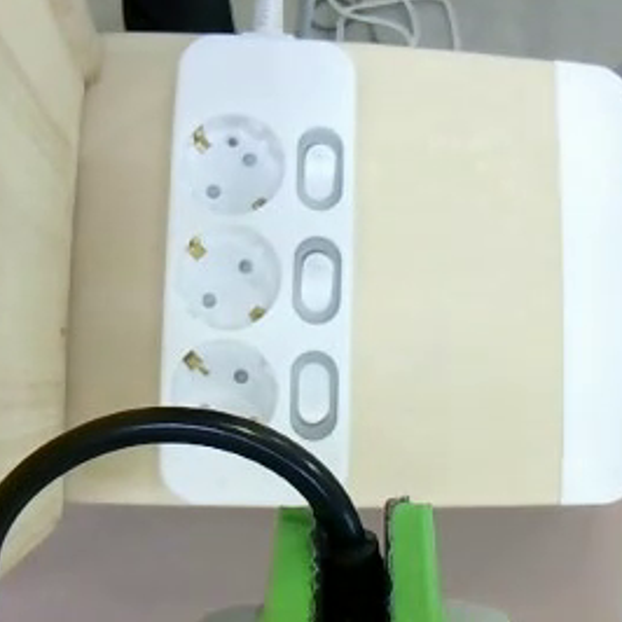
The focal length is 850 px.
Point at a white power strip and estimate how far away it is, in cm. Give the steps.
Pixel: (258, 286)
Edge pixels: (167, 253), (352, 258)
Size in the image = sqrt((352 - 167)^2 + (258 - 253)^2) = 185 px
Real size ≈ 6.8 cm
Depth = focal length * real size / size in the image = 850 * 6.8 / 185 = 31.2 cm
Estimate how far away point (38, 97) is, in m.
0.260
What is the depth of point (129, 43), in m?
0.351
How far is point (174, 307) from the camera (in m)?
0.306
